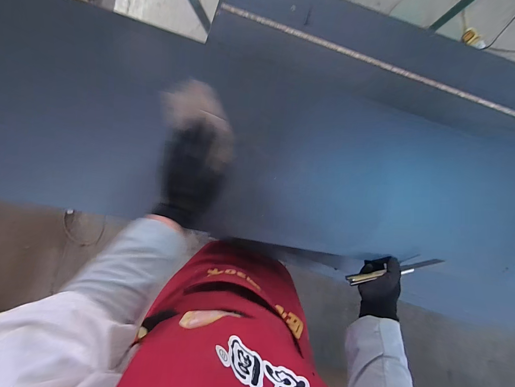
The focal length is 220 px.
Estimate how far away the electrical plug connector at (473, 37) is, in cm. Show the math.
Opposite edges: (463, 33), (485, 45)
Physical size ≈ 13.3 cm
Size in the image = √((485 - 463)² + (45 - 33)²) = 25 px
Distance from the camera = focal length × physical size / size in the image = 220 × 13.3 / 25 = 117.0 cm
